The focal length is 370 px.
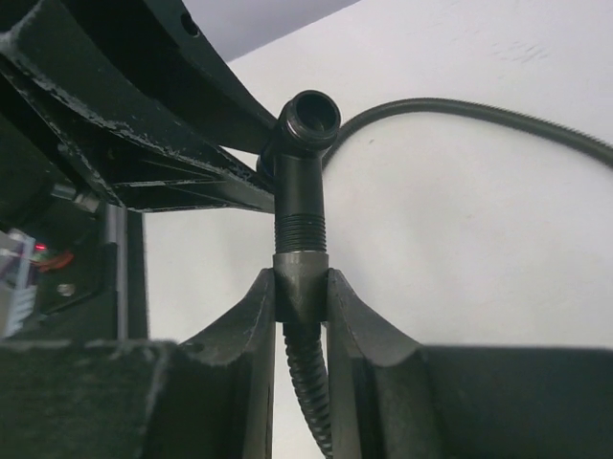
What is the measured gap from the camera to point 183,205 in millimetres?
186

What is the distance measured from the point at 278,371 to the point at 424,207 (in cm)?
18.8

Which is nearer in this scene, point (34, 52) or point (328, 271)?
point (34, 52)

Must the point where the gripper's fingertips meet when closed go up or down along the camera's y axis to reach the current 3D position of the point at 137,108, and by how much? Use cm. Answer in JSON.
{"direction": "up", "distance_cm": 6.2}

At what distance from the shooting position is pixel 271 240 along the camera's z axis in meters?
0.364

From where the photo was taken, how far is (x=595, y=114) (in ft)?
1.099

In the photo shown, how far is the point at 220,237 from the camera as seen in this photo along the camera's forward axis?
0.386 meters

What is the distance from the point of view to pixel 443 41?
17.98 inches

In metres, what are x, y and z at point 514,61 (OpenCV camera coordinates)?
(0.225, -0.188, 0.402)

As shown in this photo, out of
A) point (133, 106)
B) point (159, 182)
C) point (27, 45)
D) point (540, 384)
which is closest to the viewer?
point (540, 384)

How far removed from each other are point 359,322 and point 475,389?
2.36 inches

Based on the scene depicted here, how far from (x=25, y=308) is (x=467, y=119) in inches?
19.67

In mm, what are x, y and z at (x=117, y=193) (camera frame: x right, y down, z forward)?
(-86, -19, 168)

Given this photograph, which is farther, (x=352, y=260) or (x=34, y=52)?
(x=352, y=260)

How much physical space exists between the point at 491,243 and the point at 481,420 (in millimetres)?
297

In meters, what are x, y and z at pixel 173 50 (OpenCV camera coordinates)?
(-0.053, -0.074, 0.147)

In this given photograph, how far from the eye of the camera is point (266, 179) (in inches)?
6.76

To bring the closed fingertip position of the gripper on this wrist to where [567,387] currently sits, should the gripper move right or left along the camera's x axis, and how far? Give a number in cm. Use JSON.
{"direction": "right", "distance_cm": 2.4}

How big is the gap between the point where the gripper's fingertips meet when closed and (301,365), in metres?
0.033

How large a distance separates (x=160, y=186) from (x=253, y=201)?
0.045 meters

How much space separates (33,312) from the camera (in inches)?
15.12

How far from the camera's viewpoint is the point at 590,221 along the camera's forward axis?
283 mm

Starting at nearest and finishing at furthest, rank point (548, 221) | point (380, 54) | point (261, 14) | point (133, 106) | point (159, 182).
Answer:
point (133, 106) < point (159, 182) < point (548, 221) < point (380, 54) < point (261, 14)

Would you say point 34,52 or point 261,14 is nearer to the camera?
point 34,52

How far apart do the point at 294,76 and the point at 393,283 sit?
34.3 centimetres

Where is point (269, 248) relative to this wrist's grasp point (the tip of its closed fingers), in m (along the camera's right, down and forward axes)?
(-0.035, -0.005, 0.210)

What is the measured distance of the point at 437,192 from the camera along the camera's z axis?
0.338 m
